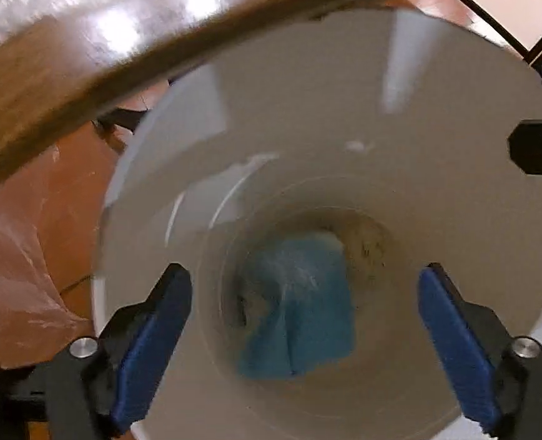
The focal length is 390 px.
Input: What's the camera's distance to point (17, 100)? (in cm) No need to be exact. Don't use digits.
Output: Six centimetres.
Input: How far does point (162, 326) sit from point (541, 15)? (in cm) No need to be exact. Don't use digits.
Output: One hundred twenty-seven centimetres.
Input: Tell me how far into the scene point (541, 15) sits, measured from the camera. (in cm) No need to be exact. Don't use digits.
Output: Eighty-two centimetres.
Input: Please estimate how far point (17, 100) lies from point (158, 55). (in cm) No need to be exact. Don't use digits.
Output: Three centimetres.
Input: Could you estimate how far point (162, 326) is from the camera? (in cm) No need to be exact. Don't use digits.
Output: Nine centimetres.
